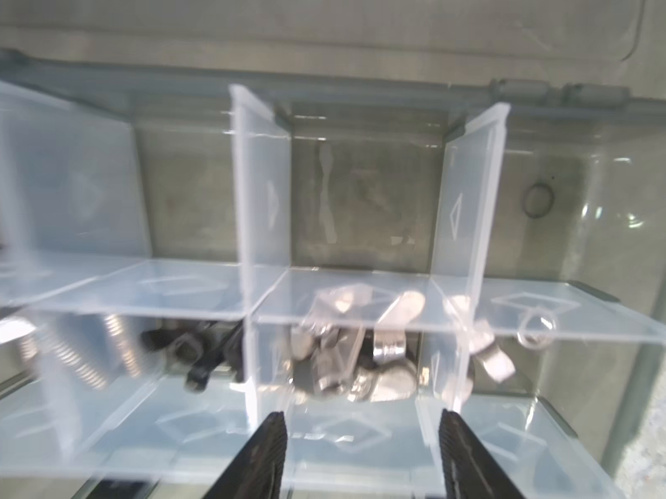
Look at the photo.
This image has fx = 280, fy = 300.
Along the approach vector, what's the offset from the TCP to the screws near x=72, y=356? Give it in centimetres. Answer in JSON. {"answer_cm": 3.6}
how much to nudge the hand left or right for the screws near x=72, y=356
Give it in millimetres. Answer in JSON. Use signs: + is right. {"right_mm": -130}
